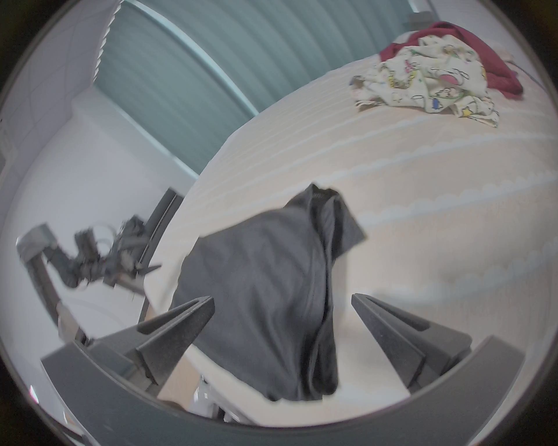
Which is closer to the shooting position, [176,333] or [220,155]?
[176,333]

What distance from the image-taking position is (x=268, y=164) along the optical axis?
355mm

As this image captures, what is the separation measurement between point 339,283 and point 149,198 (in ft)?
9.395

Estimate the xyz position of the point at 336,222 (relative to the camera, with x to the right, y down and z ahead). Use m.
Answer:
(0.058, 0.000, 0.144)

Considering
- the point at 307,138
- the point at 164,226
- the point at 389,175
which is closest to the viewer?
the point at 389,175

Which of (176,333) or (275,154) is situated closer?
(176,333)

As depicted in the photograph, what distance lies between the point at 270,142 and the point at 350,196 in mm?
376

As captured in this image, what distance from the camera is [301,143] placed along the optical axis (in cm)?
31.1

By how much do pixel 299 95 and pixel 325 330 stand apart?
1.005 metres

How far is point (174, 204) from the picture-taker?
202.0 centimetres

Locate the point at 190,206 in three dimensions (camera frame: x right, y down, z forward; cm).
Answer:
(-44.5, -8.7, 69.1)

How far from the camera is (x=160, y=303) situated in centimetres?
33.3

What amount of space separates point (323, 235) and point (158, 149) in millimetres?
2788

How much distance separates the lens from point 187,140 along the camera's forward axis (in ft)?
5.728

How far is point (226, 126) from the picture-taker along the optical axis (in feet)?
5.006

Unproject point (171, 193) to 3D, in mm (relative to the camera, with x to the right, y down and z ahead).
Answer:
(-1653, -456, 2004)

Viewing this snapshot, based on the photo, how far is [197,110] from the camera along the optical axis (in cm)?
136.6

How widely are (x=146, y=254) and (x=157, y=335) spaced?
2438mm

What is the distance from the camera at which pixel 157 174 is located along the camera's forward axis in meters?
1.810

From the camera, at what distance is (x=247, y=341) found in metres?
0.131

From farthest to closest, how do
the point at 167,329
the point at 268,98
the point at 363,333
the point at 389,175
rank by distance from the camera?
the point at 268,98 → the point at 389,175 → the point at 363,333 → the point at 167,329

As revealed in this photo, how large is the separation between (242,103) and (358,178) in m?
1.676

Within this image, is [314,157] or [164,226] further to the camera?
[164,226]
